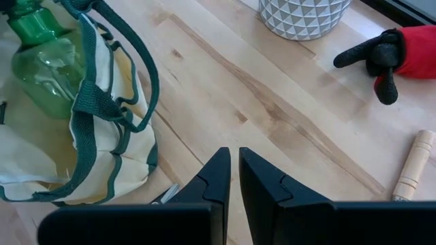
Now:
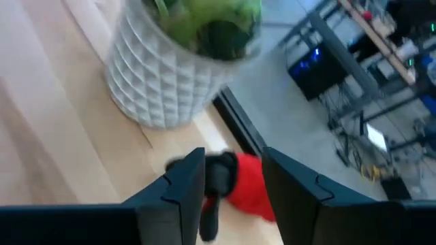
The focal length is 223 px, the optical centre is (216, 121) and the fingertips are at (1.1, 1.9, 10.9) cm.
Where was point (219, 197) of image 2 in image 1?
[391, 70]
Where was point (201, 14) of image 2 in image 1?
out of view
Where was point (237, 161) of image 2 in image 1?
[401, 34]
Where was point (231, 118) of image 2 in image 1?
[383, 1]
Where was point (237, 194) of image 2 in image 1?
[409, 64]
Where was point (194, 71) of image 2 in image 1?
out of view
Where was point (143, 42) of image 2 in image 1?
out of view
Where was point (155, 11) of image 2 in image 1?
out of view
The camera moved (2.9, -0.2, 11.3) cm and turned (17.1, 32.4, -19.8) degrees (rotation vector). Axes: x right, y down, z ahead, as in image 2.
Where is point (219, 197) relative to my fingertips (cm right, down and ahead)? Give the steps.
In image 1: (391, 70)
Lens distortion: small
Corrected for the turn = (391, 70) rotated by (-17.1, -32.4, 19.8) degrees = (235, 172)
Shift in y = 172 - 197 = -25 px
Pixels from centre = 172 - 121 = 51 px
Depth = (focal length * move down - pixels from centre * move ahead) / shift = (223 * (-0.2) - 51 * 11.3) / (-25) = (-44.6 - 576.3) / (-25) = -620.9 / (-25) = 24.8 cm
Right of the camera ≈ 0.3 cm
Down from the camera ≈ 8.6 cm
From the fingertips = (right, down, depth) - fingertips = (0.3, 8.6, 24.8) - (1.1, 1.9, 10.9) = (-0.8, 6.7, 13.9) cm
Would the fingertips close on that exact spot? no
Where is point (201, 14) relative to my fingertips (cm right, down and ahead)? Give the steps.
In image 1: out of view, so can't triangulate
Estimated depth ≈ 17.4 cm
Right of the camera = (x - centre x) * depth / focal length = (201 - 216) * 17.4 / 223 = -1.2 cm
Down from the camera = (y - centre y) * depth / focal length = (14 - 121) * 17.4 / 223 = -8.3 cm
From the fingertips = (right, down, depth) - fingertips = (-1.2, -8.3, 17.4) - (1.1, 1.9, 10.9) = (-2.3, -10.2, 6.5) cm
Would the fingertips close on that exact spot? no
